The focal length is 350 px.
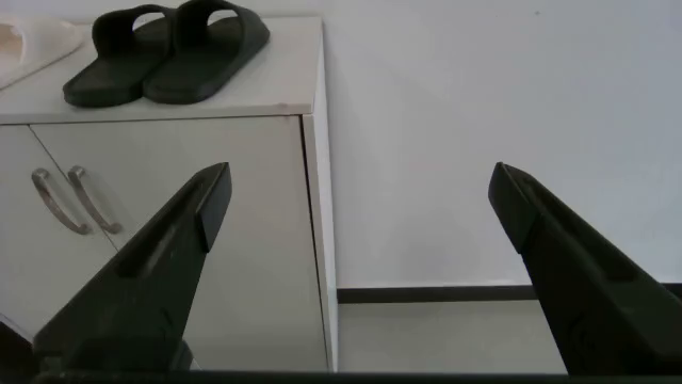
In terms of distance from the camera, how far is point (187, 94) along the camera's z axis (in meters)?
0.32

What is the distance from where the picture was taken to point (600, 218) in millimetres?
832

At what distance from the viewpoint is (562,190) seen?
764 mm

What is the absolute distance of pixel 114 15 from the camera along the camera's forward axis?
15.53 inches

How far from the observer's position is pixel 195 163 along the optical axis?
0.36 m

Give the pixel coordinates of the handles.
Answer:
[87,201]

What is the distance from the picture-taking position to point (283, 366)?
2.174 ft
